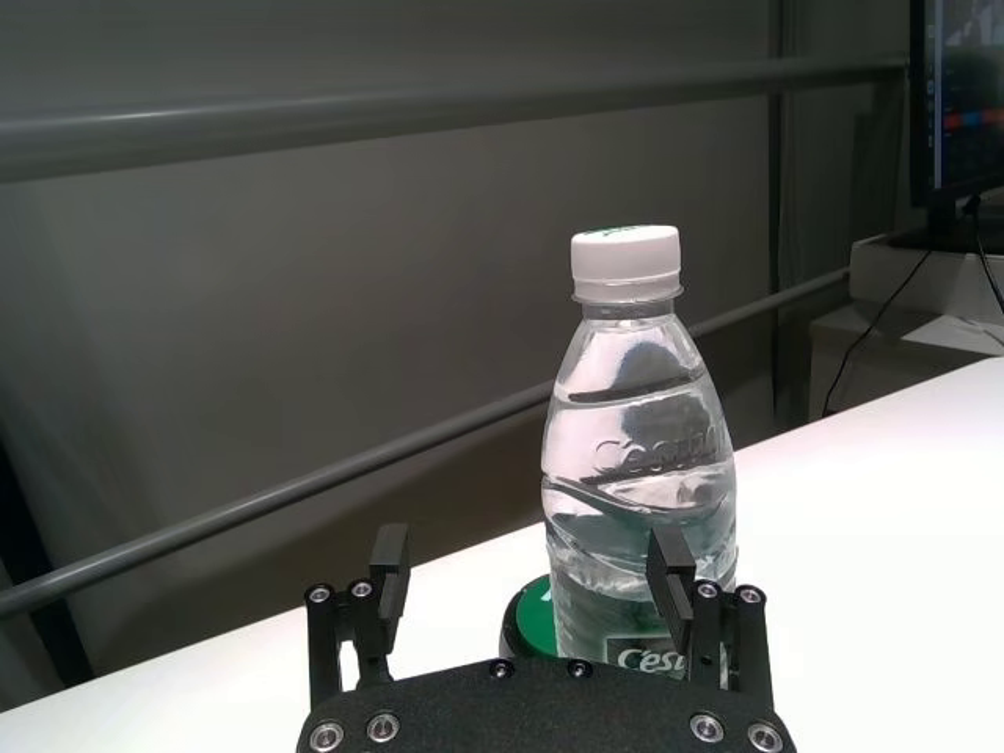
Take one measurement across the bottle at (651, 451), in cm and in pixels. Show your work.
Real size ≈ 5.6 cm
Endpoints: (543, 451), (731, 451)
Size in pixels = 731 − 543 = 188 px
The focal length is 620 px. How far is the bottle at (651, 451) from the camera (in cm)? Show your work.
Depth = focal length × real size / size in pixels = 620 × 5.6 / 188 = 18.5 cm
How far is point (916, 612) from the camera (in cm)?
32.1
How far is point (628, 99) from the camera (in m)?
0.725
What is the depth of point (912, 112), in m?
0.774
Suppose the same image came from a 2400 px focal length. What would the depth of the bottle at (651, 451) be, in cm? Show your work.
Depth = focal length × real size / size in pixels = 2400 × 5.6 / 188 = 71.5 cm
